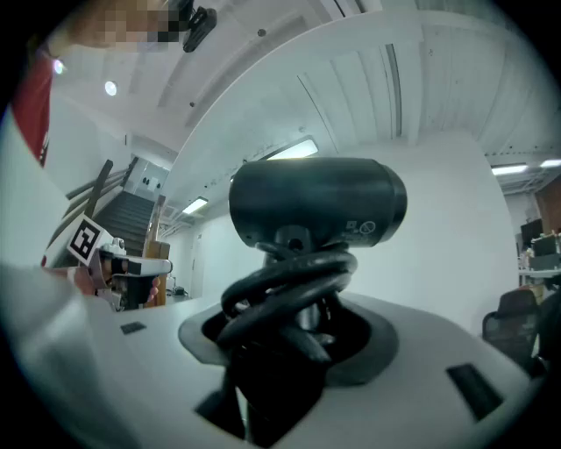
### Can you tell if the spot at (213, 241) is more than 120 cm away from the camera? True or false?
True.

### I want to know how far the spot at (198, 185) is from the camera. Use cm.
239.2 cm.

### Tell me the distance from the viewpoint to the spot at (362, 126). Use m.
1.189 m.

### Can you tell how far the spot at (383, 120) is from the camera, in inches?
41.1 in.

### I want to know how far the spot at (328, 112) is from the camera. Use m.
1.108 m.

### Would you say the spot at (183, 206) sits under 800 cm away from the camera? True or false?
True.

